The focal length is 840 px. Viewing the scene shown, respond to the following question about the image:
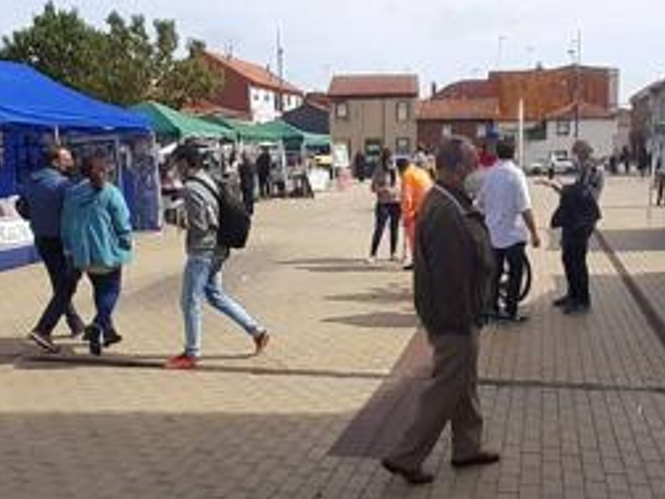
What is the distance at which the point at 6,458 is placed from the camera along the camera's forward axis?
4.77 metres

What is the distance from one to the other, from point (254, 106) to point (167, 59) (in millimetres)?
29706

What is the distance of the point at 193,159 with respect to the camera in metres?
6.27

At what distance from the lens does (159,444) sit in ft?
16.2

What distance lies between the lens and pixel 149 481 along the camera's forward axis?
439 cm

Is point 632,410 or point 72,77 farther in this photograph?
point 72,77

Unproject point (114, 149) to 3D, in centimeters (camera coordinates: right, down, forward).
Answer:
(-426, -195, 1629)

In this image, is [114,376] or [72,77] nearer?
[114,376]

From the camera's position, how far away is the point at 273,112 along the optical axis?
74005 millimetres

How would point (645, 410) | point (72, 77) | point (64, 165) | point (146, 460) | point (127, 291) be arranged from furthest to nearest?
point (72, 77), point (127, 291), point (64, 165), point (645, 410), point (146, 460)

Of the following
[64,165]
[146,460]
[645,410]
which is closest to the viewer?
[146,460]

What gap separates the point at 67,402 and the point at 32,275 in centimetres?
648

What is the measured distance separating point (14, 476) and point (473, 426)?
250cm

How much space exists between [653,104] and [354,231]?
56450 mm

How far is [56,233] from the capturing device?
749 cm

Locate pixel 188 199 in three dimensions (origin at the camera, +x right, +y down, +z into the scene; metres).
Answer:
(-1.10, -0.38, 6.36)

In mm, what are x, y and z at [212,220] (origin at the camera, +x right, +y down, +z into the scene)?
(-922, -219, 6391)

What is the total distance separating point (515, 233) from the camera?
805 cm

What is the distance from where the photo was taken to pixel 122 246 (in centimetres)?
695

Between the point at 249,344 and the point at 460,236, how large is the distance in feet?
12.3

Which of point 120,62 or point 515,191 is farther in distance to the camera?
point 120,62

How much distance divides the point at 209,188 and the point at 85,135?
9.88 metres

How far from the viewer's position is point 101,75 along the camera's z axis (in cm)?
3645
